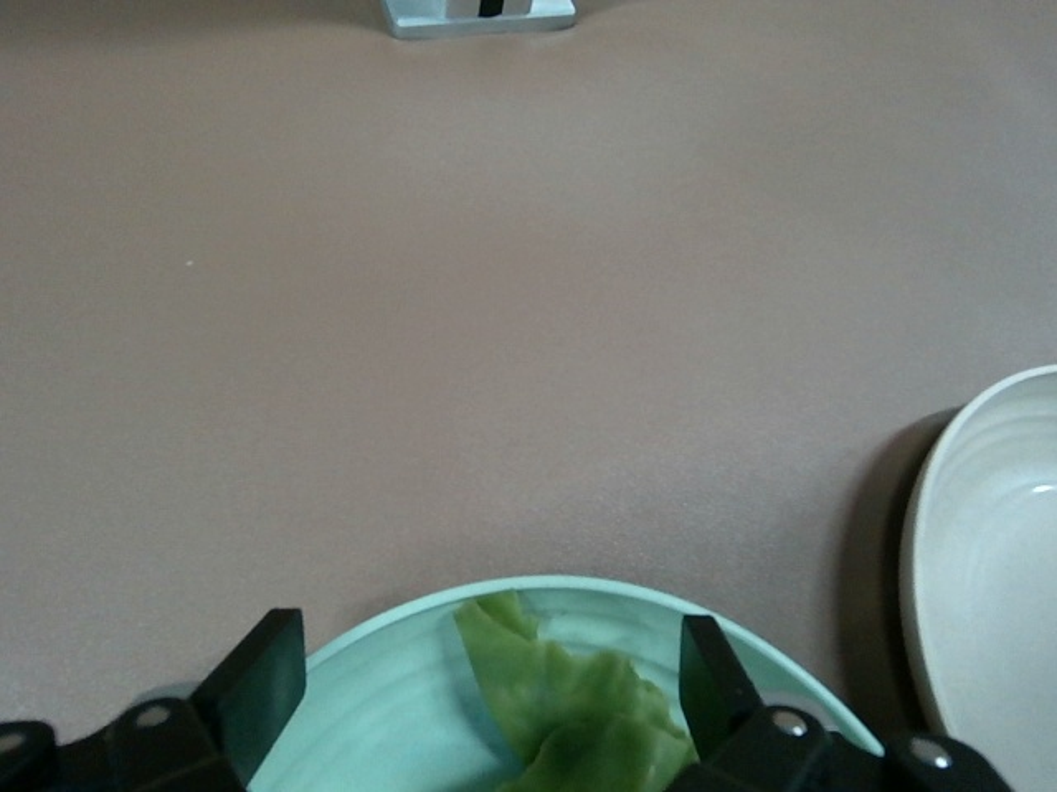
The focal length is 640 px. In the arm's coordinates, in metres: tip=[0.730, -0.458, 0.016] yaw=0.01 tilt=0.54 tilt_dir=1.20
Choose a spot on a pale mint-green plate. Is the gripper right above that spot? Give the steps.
Pale mint-green plate: at (390, 718)
Where the gripper would land: (493, 644)
Offset right in the picture ≈ -0.024 m
Offset up in the picture ≈ -0.017 m
Picture right, in the arm's axes = (cos(yaw), sin(yaw)) = (cos(0.01), sin(0.01)) = (1.000, 0.010)
Picture up, in the arm's axes = (-sin(yaw), cos(yaw)) = (-0.010, 1.000)
Move = offset right · picture right + offset up · picture up = -0.024 · (1.000, 0.010) + (-0.017) · (-0.010, 1.000) = (-0.024, -0.017) m
Goal = tip + move = (0.730, -0.458) + (-0.024, -0.017) = (0.706, -0.475) m
Distance to move = √((-0.024)² + (-0.017)²) = 0.029 m
Lined up (within 0.02 m)? 0.029 ≥ 0.02, so no
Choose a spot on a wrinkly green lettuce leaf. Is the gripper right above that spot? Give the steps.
Wrinkly green lettuce leaf: at (588, 725)
Where the gripper would land: (493, 644)
Offset right in the picture ≈ 0.022 m
Offset up in the picture ≈ -0.018 m
Picture right, in the arm's axes = (cos(yaw), sin(yaw)) = (cos(0.01), sin(0.01)) = (1.000, 0.010)
Picture up, in the arm's axes = (-sin(yaw), cos(yaw)) = (-0.010, 1.000)
Move = offset right · picture right + offset up · picture up = 0.022 · (1.000, 0.010) + (-0.018) · (-0.010, 1.000) = (0.022, -0.018) m
Goal = tip + move = (0.730, -0.458) + (0.022, -0.018) = (0.752, -0.476) m
Distance to move = √(0.022² + (-0.018)²) = 0.028 m
Lined up (within 0.02 m)? 0.028 ≥ 0.02, so no
